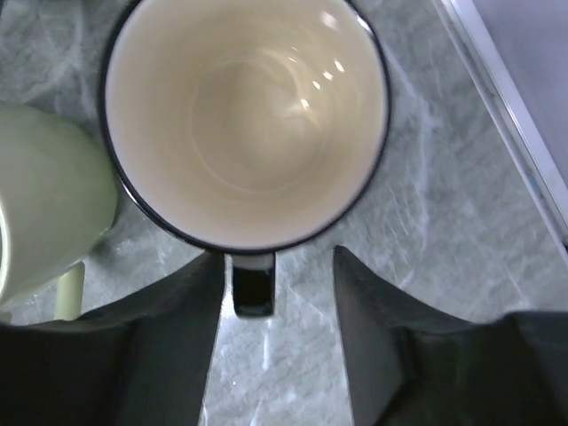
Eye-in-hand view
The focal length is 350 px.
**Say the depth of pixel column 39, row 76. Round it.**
18 centimeters

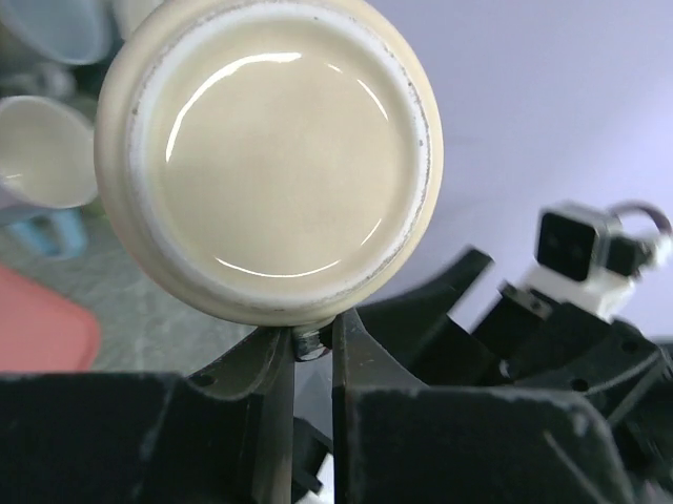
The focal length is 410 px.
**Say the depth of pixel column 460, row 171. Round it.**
56 centimeters

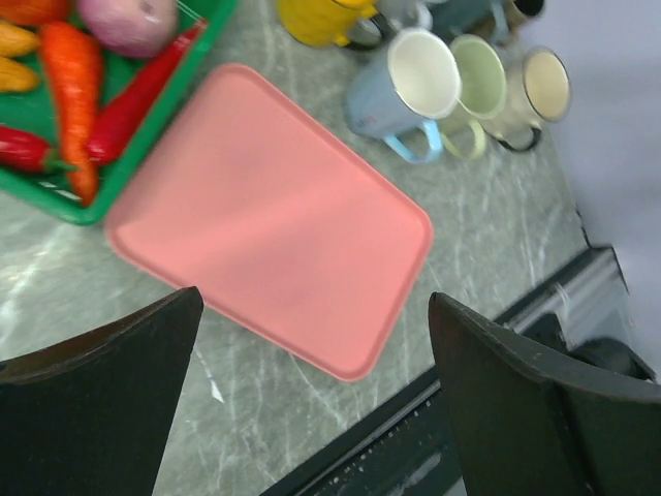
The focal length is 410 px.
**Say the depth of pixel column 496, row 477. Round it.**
9 centimeters

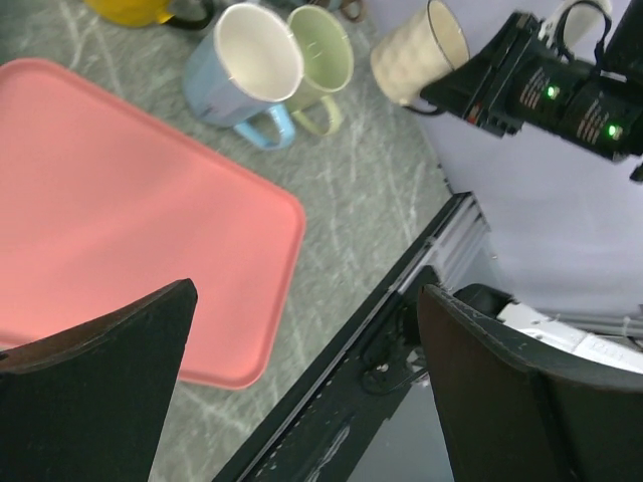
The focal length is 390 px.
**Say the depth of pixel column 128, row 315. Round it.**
10 centimeters

